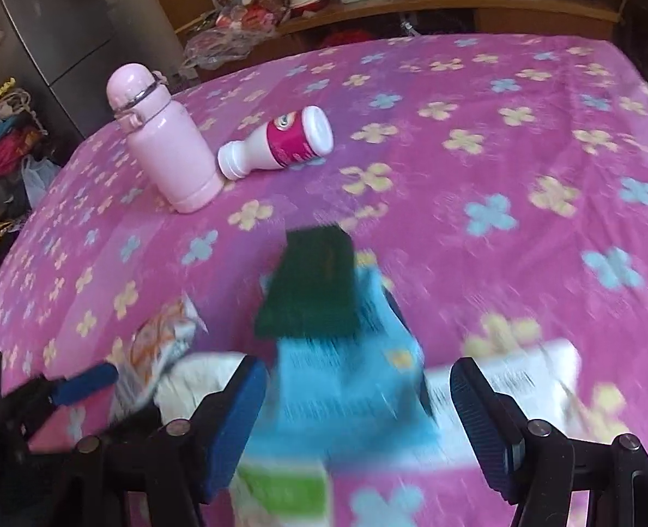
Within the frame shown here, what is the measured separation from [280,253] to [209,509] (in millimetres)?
185

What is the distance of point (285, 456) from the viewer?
0.135 metres

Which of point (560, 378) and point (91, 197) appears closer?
point (560, 378)

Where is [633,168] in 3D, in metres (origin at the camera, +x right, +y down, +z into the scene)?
(0.257, -0.083, 0.183)

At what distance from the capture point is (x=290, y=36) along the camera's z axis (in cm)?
109.7

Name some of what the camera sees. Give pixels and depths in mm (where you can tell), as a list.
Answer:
- dark green packet (314, 283): 172 mm
- fridge (49, 33)
- blue packet (349, 377): 133 mm
- white medicine box (502, 383)

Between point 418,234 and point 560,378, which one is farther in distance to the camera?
point 418,234

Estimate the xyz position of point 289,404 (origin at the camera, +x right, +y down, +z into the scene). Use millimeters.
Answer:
(-15, 59, 132)

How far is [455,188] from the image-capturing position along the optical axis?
23.2cm

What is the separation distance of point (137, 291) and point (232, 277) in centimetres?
11.9

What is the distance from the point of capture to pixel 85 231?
442mm

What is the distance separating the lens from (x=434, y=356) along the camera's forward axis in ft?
0.549

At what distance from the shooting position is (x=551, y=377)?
0.119m

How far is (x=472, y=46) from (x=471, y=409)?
20.26 inches

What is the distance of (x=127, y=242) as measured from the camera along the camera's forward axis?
0.356m

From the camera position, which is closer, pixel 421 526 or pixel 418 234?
pixel 421 526

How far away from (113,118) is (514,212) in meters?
1.909

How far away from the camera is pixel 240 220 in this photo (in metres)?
0.293
